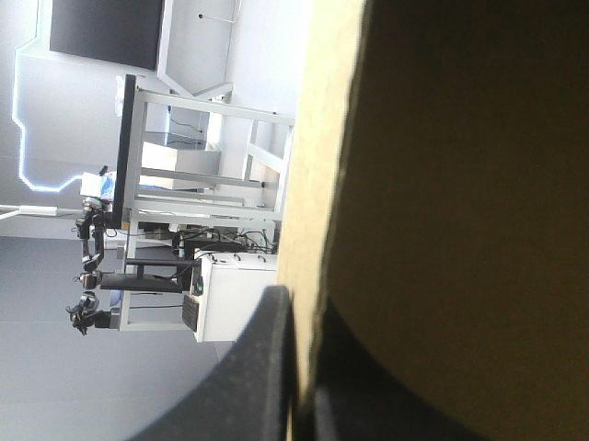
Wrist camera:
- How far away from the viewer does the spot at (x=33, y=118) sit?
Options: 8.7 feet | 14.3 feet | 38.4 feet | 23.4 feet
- 14.3 feet
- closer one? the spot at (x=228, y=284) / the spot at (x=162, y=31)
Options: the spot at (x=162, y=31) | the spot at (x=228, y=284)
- the spot at (x=228, y=284)
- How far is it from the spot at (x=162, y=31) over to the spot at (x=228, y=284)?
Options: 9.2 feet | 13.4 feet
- 9.2 feet
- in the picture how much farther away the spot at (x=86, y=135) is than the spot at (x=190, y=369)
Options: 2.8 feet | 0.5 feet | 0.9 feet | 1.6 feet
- 2.8 feet
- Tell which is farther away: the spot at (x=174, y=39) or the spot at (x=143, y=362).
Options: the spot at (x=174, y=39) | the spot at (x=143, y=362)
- the spot at (x=174, y=39)
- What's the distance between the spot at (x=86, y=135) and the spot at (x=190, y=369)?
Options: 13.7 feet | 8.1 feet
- 8.1 feet
